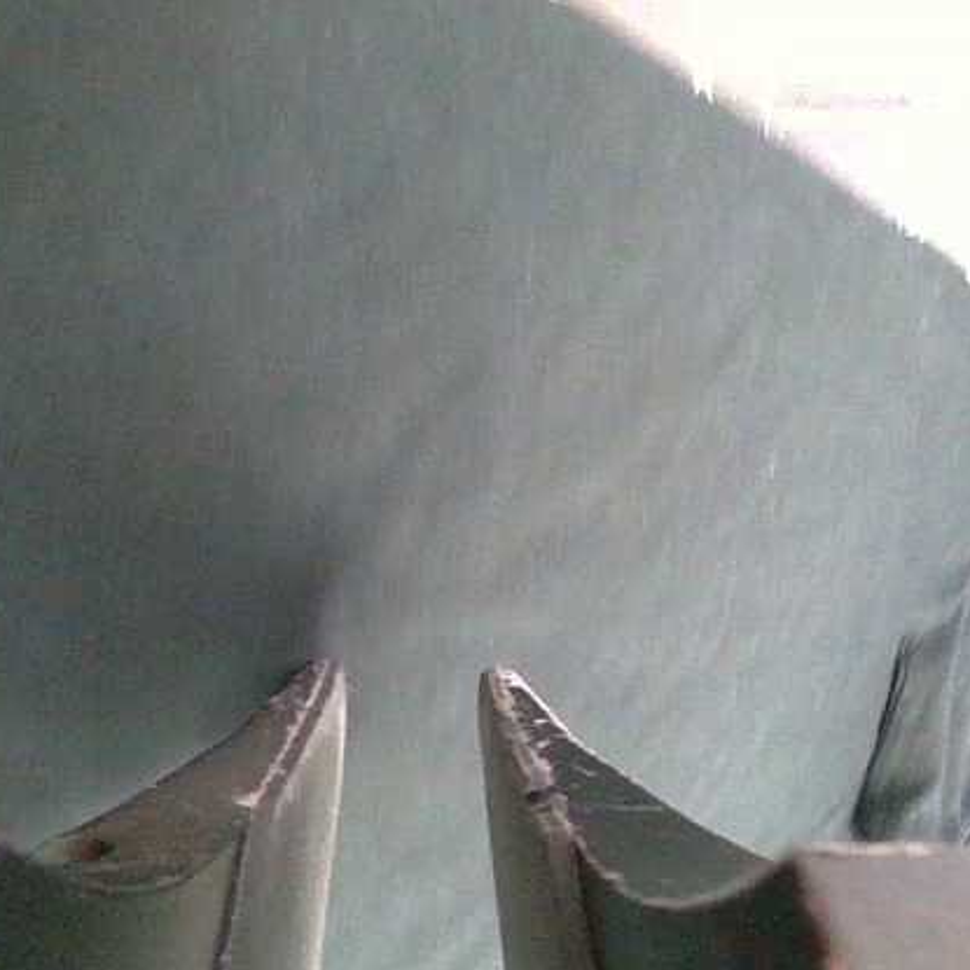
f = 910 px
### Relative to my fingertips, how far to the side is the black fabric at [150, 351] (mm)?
31 to the left

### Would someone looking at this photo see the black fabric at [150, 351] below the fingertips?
no

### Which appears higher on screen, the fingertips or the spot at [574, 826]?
the fingertips

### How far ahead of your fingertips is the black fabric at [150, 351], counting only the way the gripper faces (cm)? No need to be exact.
1

